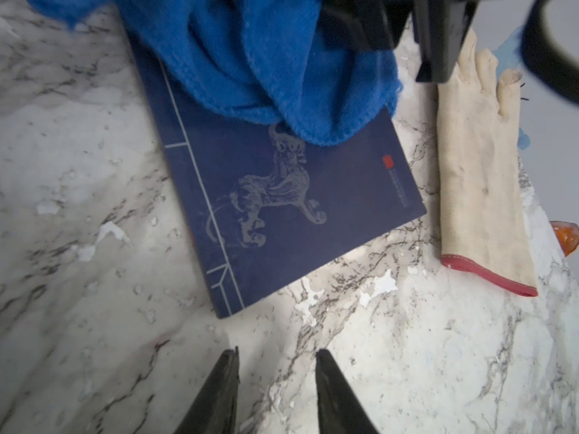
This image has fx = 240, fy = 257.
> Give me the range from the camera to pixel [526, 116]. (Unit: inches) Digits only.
13.5
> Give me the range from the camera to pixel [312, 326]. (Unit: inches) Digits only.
4.8
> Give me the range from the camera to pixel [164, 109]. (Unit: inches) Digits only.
3.9
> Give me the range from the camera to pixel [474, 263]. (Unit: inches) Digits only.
7.4
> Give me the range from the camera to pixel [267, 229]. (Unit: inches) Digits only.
4.4
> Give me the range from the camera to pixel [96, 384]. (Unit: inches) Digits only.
2.9
